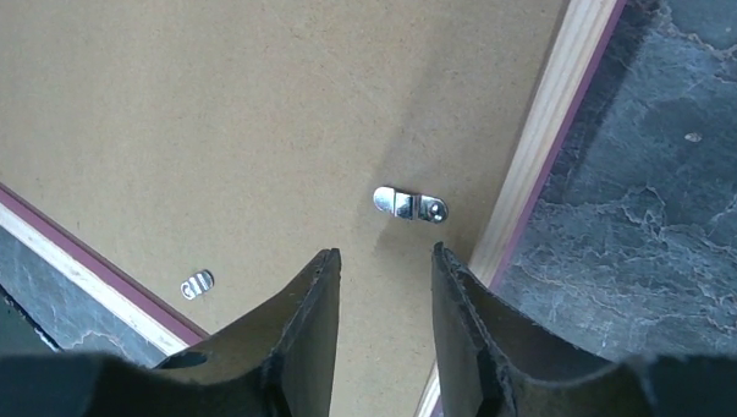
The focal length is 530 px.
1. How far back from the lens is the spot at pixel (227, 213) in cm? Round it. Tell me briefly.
Roughly 20 cm from the viewpoint.
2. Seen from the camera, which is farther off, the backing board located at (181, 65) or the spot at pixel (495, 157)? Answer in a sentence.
The farther one is the backing board located at (181, 65).
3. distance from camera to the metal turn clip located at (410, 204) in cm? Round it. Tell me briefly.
15 cm, roughly.
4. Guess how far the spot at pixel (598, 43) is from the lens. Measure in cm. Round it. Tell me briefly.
Roughly 12 cm.
